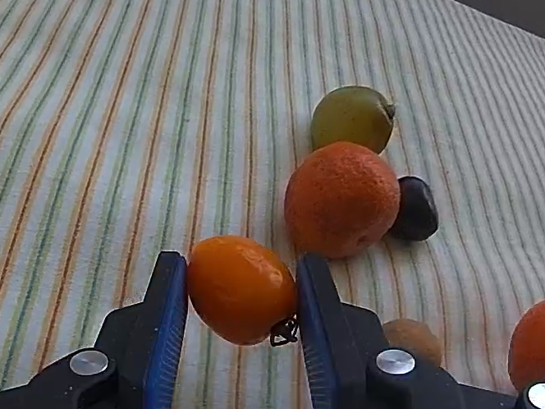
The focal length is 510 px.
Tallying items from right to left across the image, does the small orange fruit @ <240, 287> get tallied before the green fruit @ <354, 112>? no
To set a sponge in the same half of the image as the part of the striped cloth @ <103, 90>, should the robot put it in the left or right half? left
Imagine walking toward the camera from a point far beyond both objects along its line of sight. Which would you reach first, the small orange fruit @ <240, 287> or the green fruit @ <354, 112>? the green fruit
